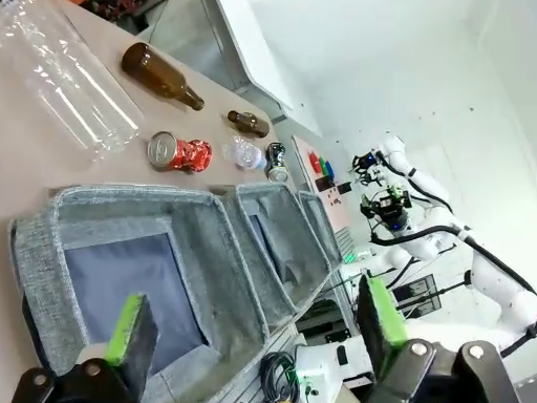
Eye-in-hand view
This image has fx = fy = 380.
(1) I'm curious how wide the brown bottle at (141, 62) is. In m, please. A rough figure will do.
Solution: 0.05 m.
